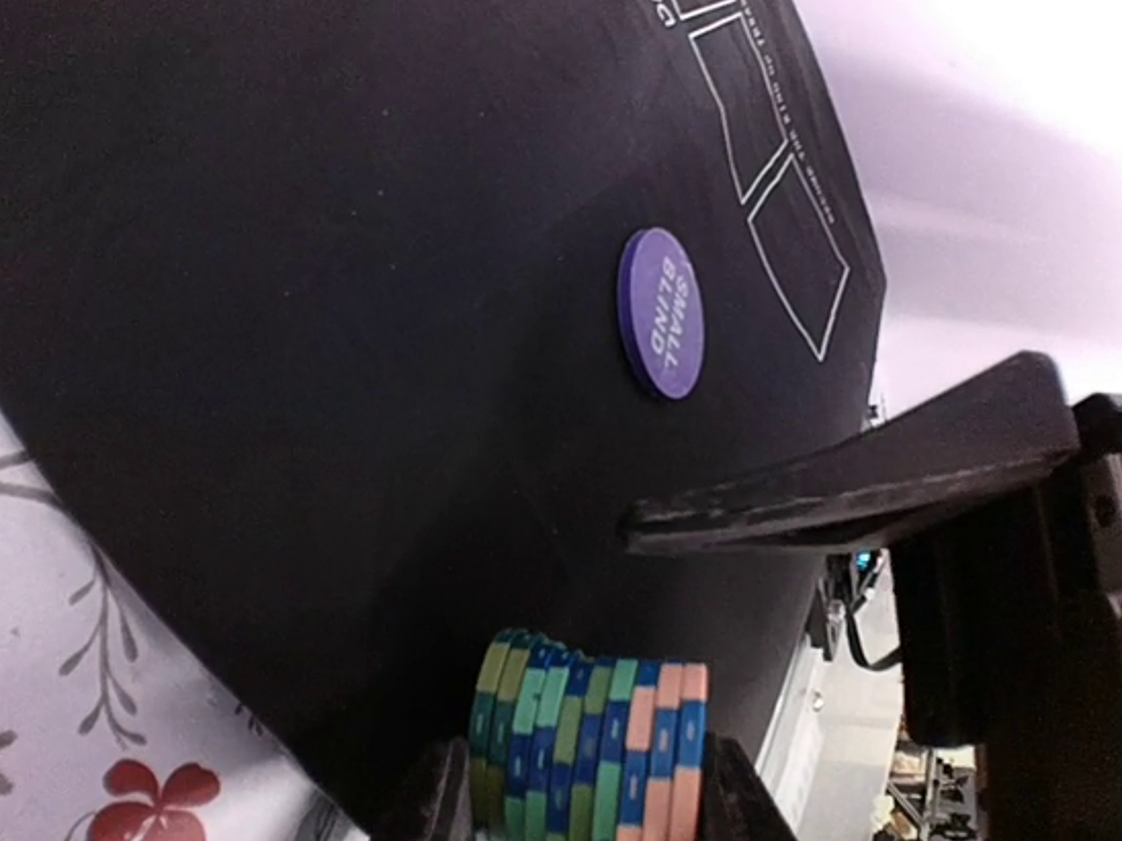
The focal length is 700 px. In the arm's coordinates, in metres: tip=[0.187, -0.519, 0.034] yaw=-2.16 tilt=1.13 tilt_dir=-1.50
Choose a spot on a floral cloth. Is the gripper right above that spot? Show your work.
Floral cloth: pixel (105, 784)
Going straight down, the gripper lands at: (450, 740)
Offset right in the image ≈ -0.057 m
Offset up in the image ≈ 0.005 m (as if seen from straight overhead; perspective puts the point's pixel below the landing spot)
Image right, in the arm's axes = (cos(yaw), sin(yaw)) = (cos(-2.16), sin(-2.16)) = (-0.556, -0.831)
Image up, in the arm's axes = (-sin(yaw), cos(yaw)) = (0.831, -0.556)
Move = offset right × image right + offset up × image up = -0.057 × (-0.556, -0.831) + 0.005 × (0.831, -0.556) = (0.036, 0.045) m
New position = tip + move = (0.187, -0.519) + (0.036, 0.045) = (0.223, -0.474) m
Length of the move = √(0.036² + 0.045²) = 0.058 m
Lined up (within 0.02 m)? 0.058 ≥ 0.02, so no
